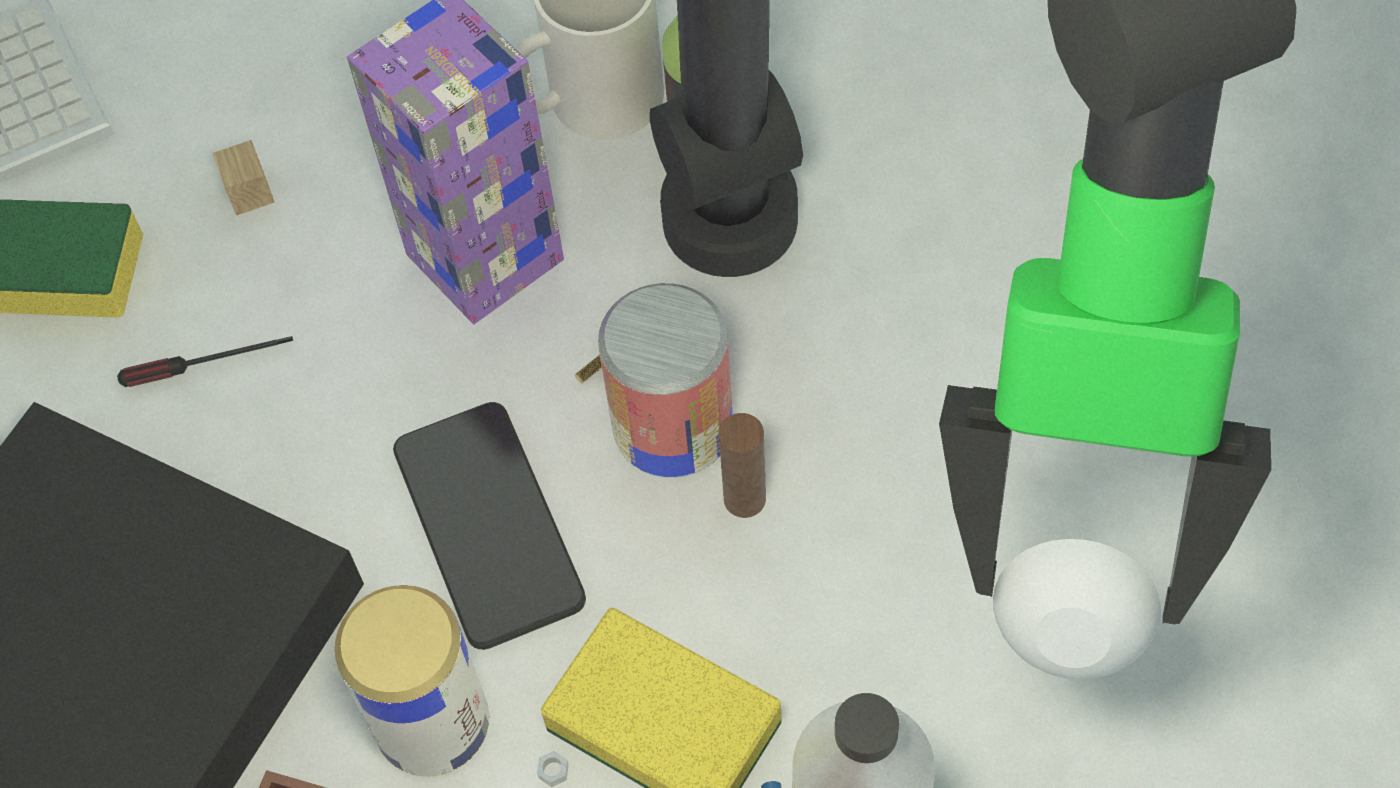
Input: Give the depth of the sponge at column 659, row 710 relative to the camera. A rough figure will do. Say it as you would aloud.
Output: one hundred fourteen centimetres
Input: For this image, determine the depth of the screwdriver at column 180, row 364. A rough figure will do. Say it as you would aloud.
Output: one hundred twenty-nine centimetres
Input: Can you measure the spot at pixel column 796, row 275 to the sponge at column 659, row 710? A rough figure will do. Say it as you would aloud.
Output: thirty-two centimetres
Input: The bowl at column 1076, row 608 or the spot at pixel column 108, row 263, farther from camera?
Output: the spot at pixel column 108, row 263
